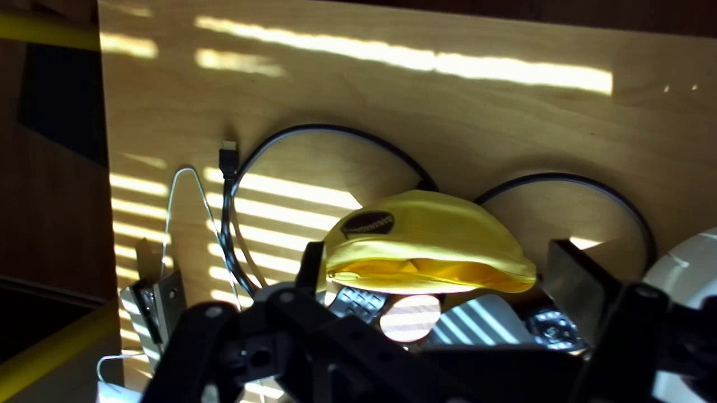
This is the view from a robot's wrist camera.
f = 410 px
Tell me how far into the scene the yellow banana-shaped pouch at 425,234 sits, measured from the camera. Give it in cm. A rough figure will do. -> ~36 centimetres
How much distance separates the camera from the point at 361,38? Give it in cm. A rough figure will do. -> ~38 centimetres
I'm trying to tell which is farther from the camera, the point at 323,228 or the point at 33,160. -> the point at 33,160
From the camera's point of view, which is nearer: the point at 82,295 or the point at 430,232? -> the point at 430,232
How far is the point at 581,375 from me, looking through this camera? Give it in cm. A rough figure will do. -> ~8 centimetres
The point at 430,232 is how far from the point at 82,295? Give it in cm. A rough figure will do. -> ~170 centimetres
Depth estimate for the point at 488,25, please. Give it in cm. A rough figure will do. -> ~36 centimetres
